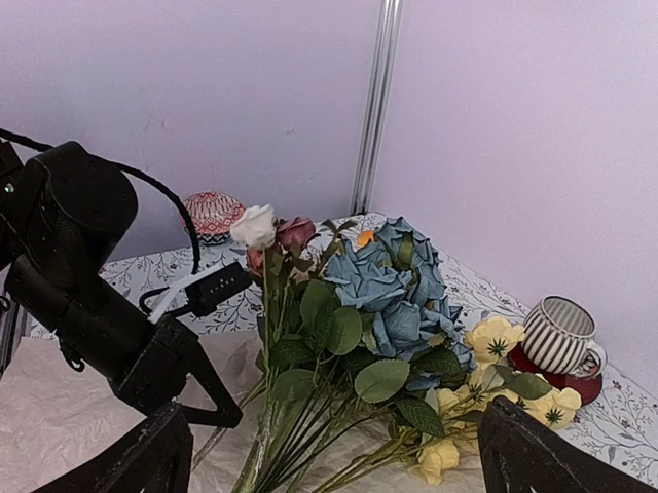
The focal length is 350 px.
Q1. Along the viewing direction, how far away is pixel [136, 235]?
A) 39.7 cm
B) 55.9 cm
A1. B) 55.9 cm

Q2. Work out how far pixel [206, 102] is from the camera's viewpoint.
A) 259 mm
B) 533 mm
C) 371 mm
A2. B) 533 mm

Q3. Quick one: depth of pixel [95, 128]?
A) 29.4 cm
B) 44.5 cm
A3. B) 44.5 cm

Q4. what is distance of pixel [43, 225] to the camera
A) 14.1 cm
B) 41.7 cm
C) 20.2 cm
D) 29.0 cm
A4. A) 14.1 cm

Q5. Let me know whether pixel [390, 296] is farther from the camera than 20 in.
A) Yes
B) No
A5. B) No

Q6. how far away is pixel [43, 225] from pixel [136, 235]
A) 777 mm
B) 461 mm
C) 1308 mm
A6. B) 461 mm

